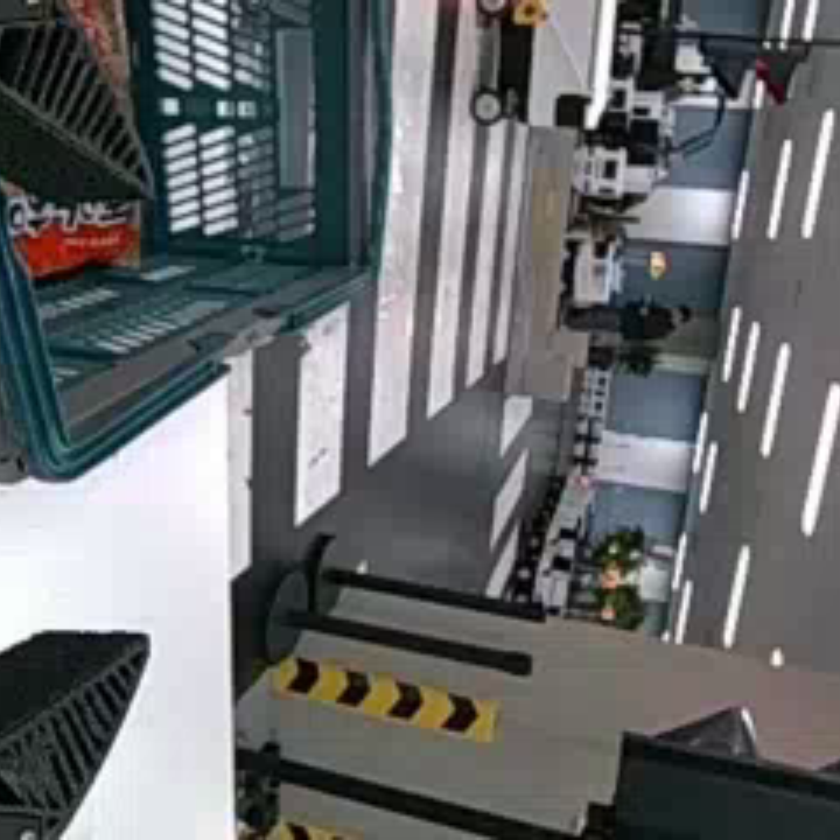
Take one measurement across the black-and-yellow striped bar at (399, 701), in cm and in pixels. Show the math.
True size ≈ 76.8 cm
Edge pixels: (279, 673), (493, 723)
Size in pixels = √((493 - 279)² + (723 - 673)²) = 220 px
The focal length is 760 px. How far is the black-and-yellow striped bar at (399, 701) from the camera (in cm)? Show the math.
Depth = focal length × true size / size in pixels = 760 × 76.8 / 220 = 265.3 cm
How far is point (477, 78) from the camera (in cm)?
424.6
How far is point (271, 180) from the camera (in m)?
0.469
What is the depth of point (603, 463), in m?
13.506
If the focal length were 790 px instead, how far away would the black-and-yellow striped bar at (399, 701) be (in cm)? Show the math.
Depth = focal length × true size / size in pixels = 790 × 76.8 / 220 = 275.8 cm
